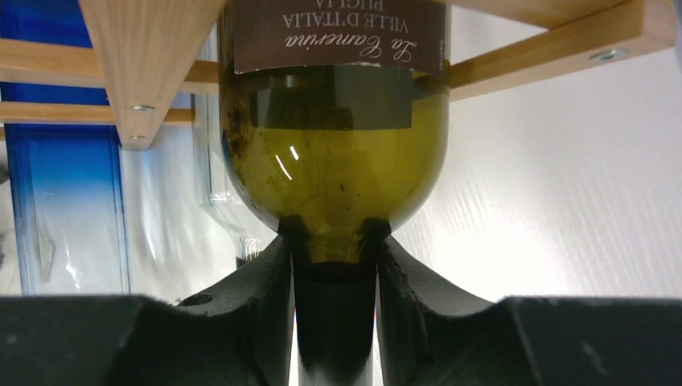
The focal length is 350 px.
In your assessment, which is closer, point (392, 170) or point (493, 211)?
point (392, 170)

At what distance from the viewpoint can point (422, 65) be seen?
0.102 meters

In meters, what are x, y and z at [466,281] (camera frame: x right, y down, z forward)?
(0.094, 0.064, 0.256)

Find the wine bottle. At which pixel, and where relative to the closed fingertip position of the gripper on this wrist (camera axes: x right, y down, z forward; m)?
(333, 161), offset (0.000, -0.026, -0.050)

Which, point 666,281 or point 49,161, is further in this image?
point 49,161

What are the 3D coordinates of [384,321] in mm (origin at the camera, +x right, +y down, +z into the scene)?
(14, 40, 111)

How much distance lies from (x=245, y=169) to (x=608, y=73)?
244 millimetres

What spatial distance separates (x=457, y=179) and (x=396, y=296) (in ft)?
0.607

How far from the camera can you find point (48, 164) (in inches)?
10.08

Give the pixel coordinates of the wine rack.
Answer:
(145, 48)

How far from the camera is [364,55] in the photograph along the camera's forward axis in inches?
3.69

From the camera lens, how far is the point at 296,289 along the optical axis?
116 millimetres

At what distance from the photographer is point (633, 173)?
8.80 inches

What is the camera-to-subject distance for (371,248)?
11.4cm

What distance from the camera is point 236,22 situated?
0.099 metres

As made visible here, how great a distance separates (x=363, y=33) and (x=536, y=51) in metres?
0.054

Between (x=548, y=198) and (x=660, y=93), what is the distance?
91mm

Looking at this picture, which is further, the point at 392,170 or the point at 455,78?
the point at 455,78

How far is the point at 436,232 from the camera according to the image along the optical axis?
0.849 feet
